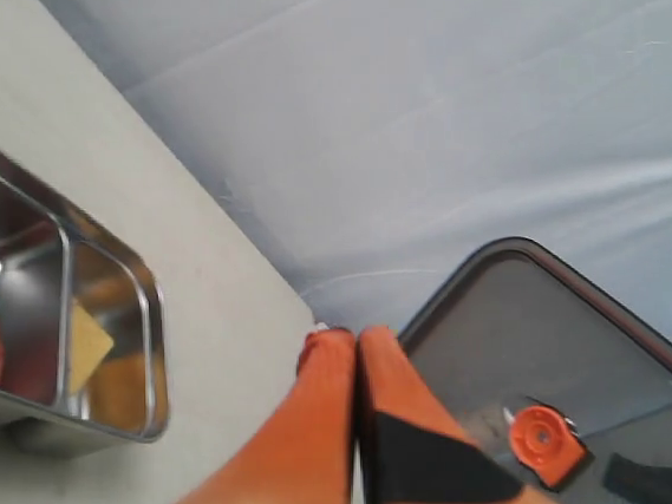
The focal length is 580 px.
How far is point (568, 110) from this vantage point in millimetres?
952

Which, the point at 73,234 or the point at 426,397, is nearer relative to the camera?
the point at 426,397

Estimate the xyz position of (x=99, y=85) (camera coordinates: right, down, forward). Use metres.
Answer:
(-0.278, -0.197, 0.687)

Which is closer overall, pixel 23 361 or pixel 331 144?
pixel 23 361

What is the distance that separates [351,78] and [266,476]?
2.674 ft

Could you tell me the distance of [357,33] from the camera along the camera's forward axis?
777mm

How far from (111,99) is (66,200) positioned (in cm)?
34.3

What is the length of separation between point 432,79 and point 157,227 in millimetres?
457

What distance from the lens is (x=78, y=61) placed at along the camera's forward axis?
0.66m

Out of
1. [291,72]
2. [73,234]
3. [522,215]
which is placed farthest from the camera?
[522,215]

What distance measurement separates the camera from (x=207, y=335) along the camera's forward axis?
69.0 centimetres

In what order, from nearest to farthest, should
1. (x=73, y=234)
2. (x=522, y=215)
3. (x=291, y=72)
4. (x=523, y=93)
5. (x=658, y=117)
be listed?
(x=73, y=234) < (x=291, y=72) < (x=523, y=93) < (x=658, y=117) < (x=522, y=215)

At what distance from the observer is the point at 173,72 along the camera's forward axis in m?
0.78

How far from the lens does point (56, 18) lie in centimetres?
69.3

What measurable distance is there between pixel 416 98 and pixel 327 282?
474 mm

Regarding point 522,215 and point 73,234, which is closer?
point 73,234

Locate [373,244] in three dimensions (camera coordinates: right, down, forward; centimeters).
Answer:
(7.5, -1.4, 115.4)

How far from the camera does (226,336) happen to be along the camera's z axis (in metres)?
0.74

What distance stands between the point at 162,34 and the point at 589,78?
0.65 metres

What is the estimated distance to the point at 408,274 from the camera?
1255mm

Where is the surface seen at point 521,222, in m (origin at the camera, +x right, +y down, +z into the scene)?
(0.375, -0.060, 1.170)

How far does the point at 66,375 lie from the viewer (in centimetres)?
36.2

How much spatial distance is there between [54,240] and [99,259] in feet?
0.15
